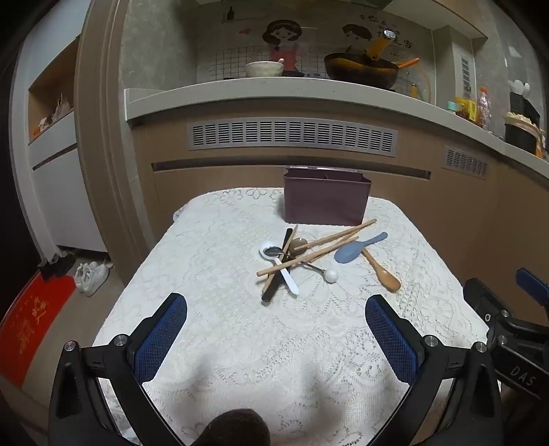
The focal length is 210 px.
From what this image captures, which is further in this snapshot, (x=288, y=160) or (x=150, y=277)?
(x=288, y=160)

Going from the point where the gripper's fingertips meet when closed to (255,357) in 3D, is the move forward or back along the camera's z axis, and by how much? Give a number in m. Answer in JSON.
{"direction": "forward", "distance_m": 0.075}

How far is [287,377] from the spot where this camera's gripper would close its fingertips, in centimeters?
13.1

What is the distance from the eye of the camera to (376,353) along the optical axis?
199 millimetres

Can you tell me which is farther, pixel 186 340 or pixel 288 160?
pixel 288 160

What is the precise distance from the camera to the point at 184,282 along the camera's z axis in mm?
305

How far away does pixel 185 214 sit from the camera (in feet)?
1.646

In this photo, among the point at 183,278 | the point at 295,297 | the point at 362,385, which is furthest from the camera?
the point at 183,278

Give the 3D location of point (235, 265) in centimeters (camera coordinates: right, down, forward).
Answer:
(-6.7, 5.6, 34.4)

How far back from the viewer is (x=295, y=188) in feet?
1.382

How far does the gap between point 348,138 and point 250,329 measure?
0.510 meters

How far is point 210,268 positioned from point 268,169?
0.340m

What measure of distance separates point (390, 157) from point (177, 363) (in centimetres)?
66.6

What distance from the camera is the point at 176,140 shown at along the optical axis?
523 millimetres

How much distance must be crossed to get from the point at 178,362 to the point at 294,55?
48.34 inches

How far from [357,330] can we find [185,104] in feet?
2.010

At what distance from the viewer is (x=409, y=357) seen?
0.058 metres

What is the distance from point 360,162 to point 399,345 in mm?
565

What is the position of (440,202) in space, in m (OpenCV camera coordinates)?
(0.579, -0.102, 0.572)

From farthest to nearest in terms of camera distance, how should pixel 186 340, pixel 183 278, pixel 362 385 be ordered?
pixel 183 278 > pixel 186 340 > pixel 362 385

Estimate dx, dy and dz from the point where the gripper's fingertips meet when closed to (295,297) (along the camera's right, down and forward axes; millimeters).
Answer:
(29, 56, 154)

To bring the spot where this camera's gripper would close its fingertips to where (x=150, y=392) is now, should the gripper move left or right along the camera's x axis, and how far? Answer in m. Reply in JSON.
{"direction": "left", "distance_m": 0.136}

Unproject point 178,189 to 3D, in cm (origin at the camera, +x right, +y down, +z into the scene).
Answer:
(-30.3, -13.3, 60.3)

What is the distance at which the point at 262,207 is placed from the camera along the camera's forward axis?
20.79 inches

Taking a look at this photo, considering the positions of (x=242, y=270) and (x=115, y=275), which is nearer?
(x=242, y=270)

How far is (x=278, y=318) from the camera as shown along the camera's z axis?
253 mm

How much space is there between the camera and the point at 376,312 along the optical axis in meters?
0.091
